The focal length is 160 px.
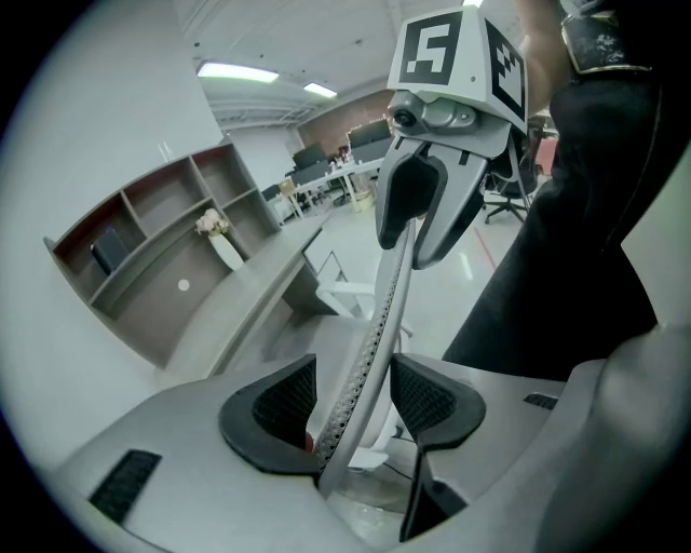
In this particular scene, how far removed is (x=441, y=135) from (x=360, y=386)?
0.599 ft

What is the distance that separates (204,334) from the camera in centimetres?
39.8

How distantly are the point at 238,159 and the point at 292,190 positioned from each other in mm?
2415

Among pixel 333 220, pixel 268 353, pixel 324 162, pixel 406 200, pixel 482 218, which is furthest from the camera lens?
pixel 333 220

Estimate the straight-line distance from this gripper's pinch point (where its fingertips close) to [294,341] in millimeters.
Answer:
758

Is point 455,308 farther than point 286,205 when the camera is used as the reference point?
No

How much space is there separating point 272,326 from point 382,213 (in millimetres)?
926

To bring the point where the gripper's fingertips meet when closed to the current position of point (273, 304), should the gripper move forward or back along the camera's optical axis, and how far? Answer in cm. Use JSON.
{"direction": "forward", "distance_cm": 40.7}

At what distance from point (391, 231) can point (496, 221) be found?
1.981 metres

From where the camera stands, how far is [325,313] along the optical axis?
925 millimetres

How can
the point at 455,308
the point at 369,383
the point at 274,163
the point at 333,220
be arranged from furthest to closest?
the point at 274,163
the point at 333,220
the point at 455,308
the point at 369,383

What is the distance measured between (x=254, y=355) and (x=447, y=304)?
1190 millimetres

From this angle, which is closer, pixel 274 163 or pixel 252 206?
pixel 252 206

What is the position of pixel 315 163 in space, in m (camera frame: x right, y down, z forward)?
(-0.570, -1.920, 2.421)

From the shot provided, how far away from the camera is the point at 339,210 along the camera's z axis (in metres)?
3.221

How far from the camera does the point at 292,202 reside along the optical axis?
10.341 ft

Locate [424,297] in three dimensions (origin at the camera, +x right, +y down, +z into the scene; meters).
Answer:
(0.527, 0.146, 1.081)

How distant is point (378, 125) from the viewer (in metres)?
1.779

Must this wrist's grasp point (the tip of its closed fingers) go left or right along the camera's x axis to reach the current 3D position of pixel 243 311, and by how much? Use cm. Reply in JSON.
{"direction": "left", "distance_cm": 31.0}

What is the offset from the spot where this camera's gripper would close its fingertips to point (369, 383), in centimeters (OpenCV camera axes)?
(0.4, 0.9, -2.5)

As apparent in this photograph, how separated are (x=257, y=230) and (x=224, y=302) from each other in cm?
53.3

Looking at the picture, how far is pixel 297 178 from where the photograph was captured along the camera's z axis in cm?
261.8

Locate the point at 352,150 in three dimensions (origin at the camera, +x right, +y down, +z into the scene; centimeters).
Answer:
(4.5, -186.8, 206.9)

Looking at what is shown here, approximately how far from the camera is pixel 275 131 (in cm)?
358.5

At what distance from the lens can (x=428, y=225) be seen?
0.386 ft

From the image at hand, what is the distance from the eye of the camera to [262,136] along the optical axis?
326.0cm

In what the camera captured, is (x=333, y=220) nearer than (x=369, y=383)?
No
